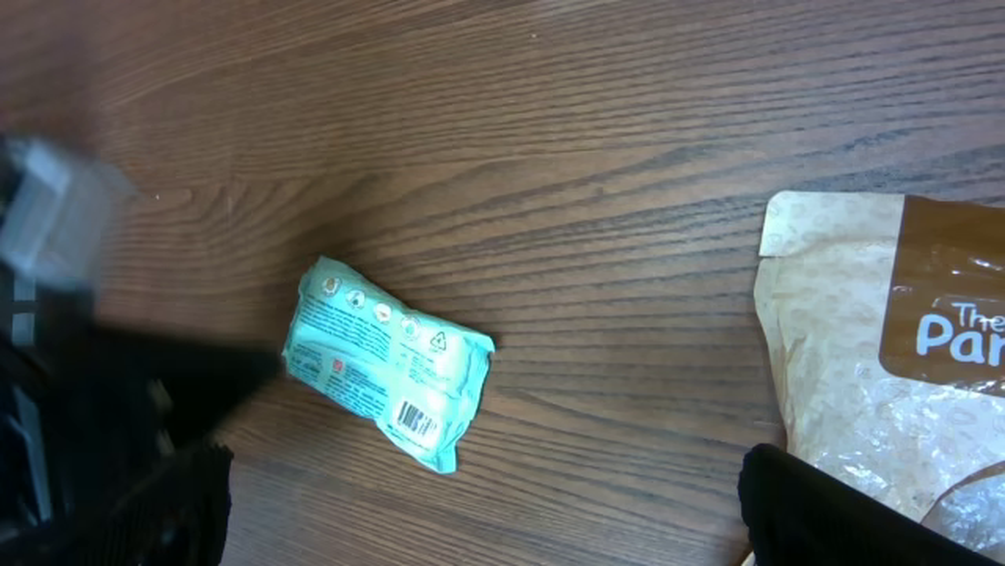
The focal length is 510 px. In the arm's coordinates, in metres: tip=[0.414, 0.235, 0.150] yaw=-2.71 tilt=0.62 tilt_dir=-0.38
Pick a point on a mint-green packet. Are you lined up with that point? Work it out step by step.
Mint-green packet: pixel (396, 362)
Going straight down, the gripper lands at: (647, 359)
Offset right in the picture ~ -0.131 m
Offset up in the picture ~ -0.009 m
Picture right, in the arm's axes = (cos(yaw), sin(yaw)) = (cos(-2.71), sin(-2.71)) = (-0.908, -0.418)
Picture up, in the arm's axes = (-sin(yaw), cos(yaw)) = (0.418, -0.908)
Move = offset right * picture right + offset up * picture up = -0.131 * (-0.908, -0.418) + (-0.009) * (0.418, -0.908) = (0.115, 0.063) m
New position = tip + move = (0.414, 0.235) + (0.115, 0.063) = (0.529, 0.298) m
Length of the move = sqrt(0.115**2 + 0.063**2) = 0.131 m
Lined up (within 0.02 m)? 0.131 >= 0.02, so no
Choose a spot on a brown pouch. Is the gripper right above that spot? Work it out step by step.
Brown pouch: pixel (881, 285)
Going straight down, the gripper lands at: (647, 359)
Offset right in the picture ~ 0.088 m
Offset up in the picture ~ 0.035 m
Picture right, in the arm's axes = (cos(yaw), sin(yaw)) = (cos(-2.71), sin(-2.71)) = (-0.908, -0.418)
Picture up, in the arm's axes = (-sin(yaw), cos(yaw)) = (0.418, -0.908)
Move = offset right * picture right + offset up * picture up = 0.088 * (-0.908, -0.418) + 0.035 * (0.418, -0.908) = (-0.065, -0.069) m
New position = tip + move = (0.414, 0.235) + (-0.065, -0.069) = (0.349, 0.166) m
Length of the move = sqrt((-0.065)**2 + (-0.069)**2) = 0.095 m
Lined up (within 0.02 m)? 0.095 >= 0.02, so no
